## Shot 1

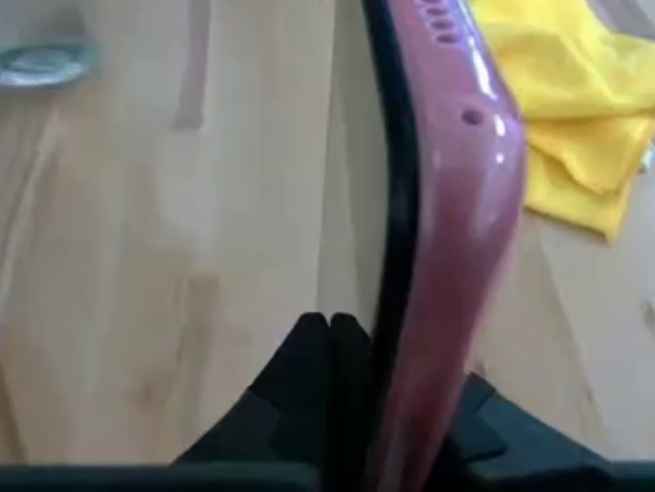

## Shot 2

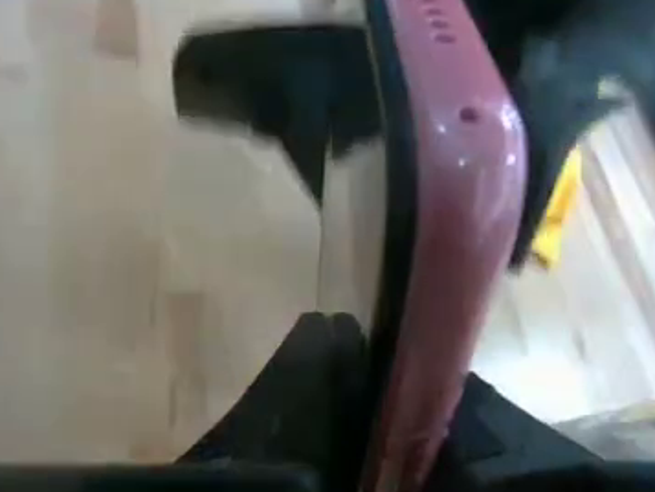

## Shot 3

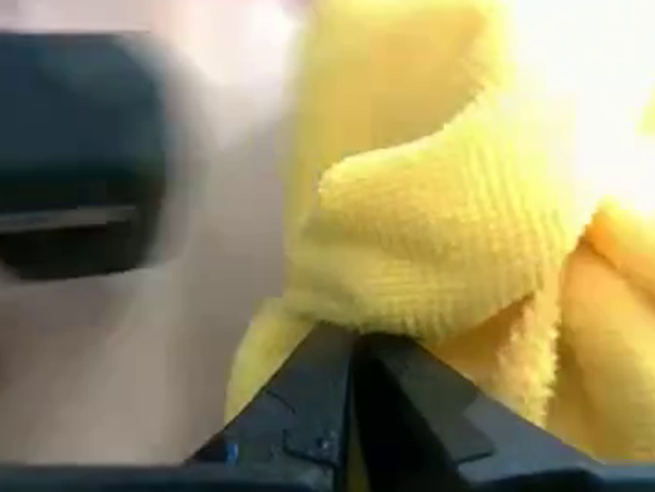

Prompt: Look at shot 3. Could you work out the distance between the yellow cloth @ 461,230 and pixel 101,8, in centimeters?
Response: Straight line: 13.8 cm.

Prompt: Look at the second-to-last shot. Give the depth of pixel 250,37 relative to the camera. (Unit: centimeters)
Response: Its depth is about 14.4 cm.

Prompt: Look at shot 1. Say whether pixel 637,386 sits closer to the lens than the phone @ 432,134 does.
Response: no

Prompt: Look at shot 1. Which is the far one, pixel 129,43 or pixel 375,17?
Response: Pixel 129,43.

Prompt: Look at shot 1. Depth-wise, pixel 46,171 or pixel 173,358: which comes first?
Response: Pixel 173,358 is closer to the camera.

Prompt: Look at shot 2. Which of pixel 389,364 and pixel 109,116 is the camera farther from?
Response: My answer is pixel 109,116.

